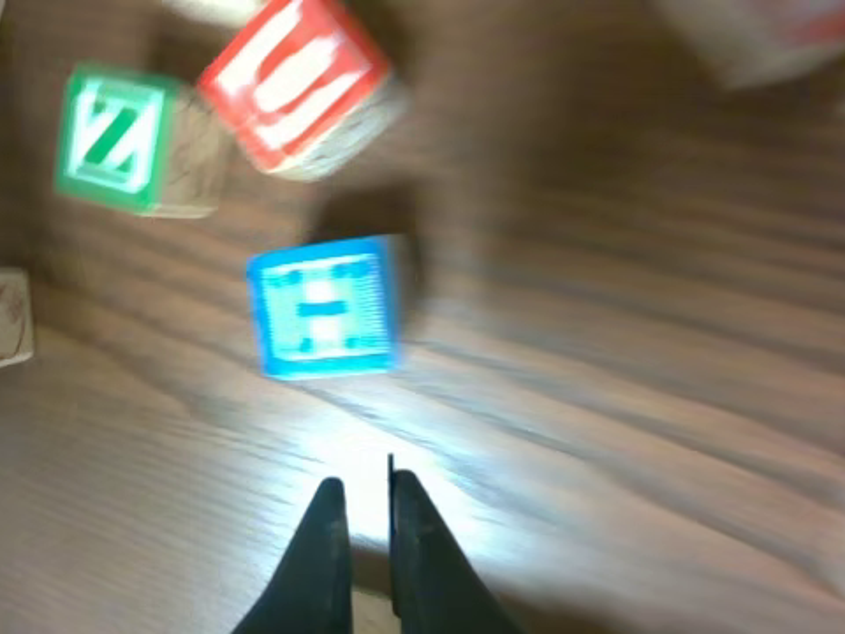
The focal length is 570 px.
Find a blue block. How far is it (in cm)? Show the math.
Pixel: (321, 284)
Edge pixels: (256, 316), (396, 302)
Apparent size = sqrt((396 - 256)^2 + (316 - 302)^2) = 141 px
Physical size ≈ 3.3 cm
Distance from the camera = focal length * physical size / apparent size = 570 * 3.3 / 141 = 13.3 cm
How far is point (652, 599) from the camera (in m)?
0.147
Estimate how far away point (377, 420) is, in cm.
16.0
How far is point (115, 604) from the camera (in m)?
0.195
